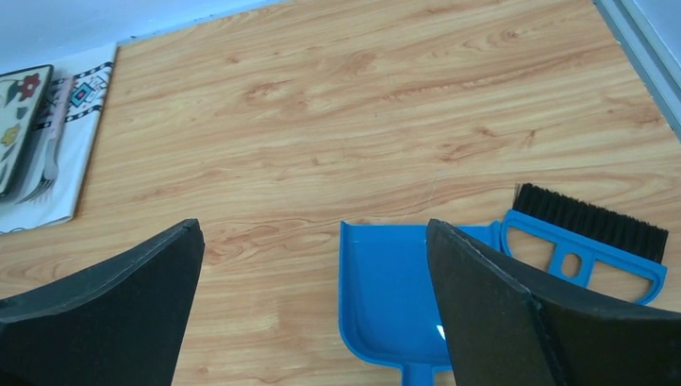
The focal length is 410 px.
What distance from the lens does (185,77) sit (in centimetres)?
49.7

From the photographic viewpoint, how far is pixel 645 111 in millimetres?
357

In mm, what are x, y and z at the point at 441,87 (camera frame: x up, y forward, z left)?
(107, 411, -101)

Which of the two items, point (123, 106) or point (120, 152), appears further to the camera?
point (123, 106)

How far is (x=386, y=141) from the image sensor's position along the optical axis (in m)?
0.395

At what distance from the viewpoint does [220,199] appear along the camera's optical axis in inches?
15.87

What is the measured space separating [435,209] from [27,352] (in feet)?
1.061

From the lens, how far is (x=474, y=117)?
1.272ft

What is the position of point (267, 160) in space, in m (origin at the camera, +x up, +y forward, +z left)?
(0.033, 0.413, 0.076)

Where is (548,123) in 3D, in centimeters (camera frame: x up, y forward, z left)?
(6.3, 37.0, -18.5)

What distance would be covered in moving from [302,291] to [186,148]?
21.7 centimetres

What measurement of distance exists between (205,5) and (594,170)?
509 millimetres

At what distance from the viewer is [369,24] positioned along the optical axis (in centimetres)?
47.2

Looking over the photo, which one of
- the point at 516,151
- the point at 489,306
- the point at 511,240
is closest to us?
the point at 489,306

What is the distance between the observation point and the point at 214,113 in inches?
18.04

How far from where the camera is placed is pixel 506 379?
0.090 m

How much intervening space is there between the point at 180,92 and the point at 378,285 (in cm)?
34.1

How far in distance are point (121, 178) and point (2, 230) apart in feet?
0.498

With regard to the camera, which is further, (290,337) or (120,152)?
(120,152)

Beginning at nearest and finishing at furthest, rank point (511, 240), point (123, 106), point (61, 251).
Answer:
point (511, 240)
point (61, 251)
point (123, 106)

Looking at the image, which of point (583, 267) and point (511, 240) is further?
point (511, 240)

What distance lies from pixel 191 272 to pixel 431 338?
8.88 inches

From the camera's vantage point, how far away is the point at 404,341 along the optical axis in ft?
1.020
